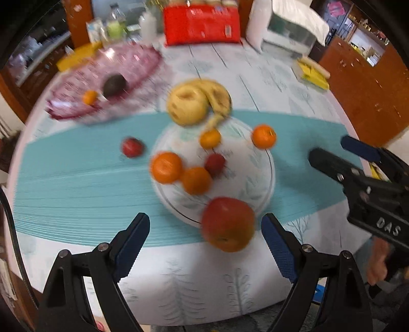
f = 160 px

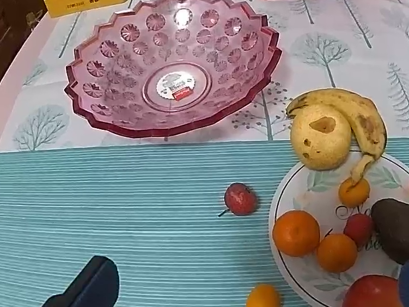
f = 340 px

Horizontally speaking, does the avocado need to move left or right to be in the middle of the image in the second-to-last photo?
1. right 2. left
1
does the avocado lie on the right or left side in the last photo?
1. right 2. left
1
